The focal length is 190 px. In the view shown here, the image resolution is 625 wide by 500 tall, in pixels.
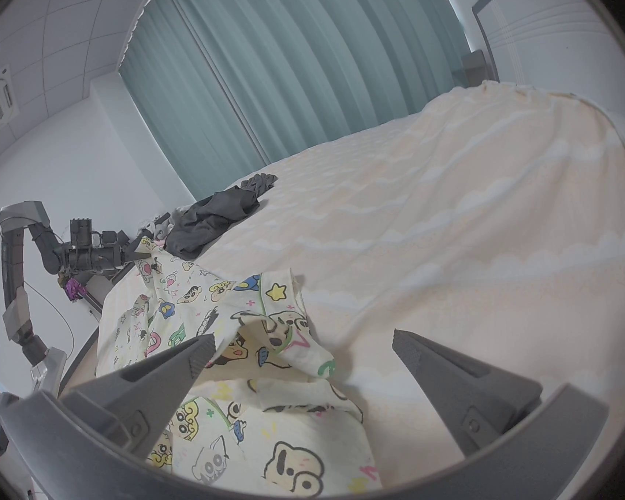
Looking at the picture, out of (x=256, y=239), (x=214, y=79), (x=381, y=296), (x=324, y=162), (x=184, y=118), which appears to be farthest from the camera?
(x=184, y=118)

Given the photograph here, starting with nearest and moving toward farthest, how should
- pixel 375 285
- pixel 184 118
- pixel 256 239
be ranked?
pixel 375 285
pixel 256 239
pixel 184 118

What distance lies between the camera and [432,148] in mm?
250

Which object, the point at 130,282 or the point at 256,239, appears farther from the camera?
the point at 130,282

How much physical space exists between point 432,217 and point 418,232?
0.066ft

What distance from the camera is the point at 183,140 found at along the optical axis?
1.70 meters

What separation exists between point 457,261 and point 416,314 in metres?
0.04

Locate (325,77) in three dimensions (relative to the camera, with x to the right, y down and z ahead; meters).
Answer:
(0.106, -1.145, 0.980)

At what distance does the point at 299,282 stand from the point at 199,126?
2.17 m

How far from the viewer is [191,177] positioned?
2.12 m

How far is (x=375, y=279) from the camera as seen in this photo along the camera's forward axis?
0.526 ft

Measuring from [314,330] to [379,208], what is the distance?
179mm

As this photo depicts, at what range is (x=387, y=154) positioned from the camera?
1.119ft

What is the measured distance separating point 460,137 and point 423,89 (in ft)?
4.07

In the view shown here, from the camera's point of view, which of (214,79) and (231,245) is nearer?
(231,245)

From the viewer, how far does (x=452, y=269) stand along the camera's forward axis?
0.362 ft

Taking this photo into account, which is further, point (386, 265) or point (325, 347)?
point (386, 265)

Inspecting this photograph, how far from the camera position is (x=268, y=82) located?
109.2 centimetres

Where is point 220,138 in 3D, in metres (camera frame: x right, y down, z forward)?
(-0.900, -1.106, 1.564)

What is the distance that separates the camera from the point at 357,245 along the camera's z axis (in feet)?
0.69

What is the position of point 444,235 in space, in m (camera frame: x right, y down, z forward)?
(0.105, -0.011, 0.134)

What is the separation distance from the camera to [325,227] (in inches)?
10.88

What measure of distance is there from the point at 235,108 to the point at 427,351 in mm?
1895
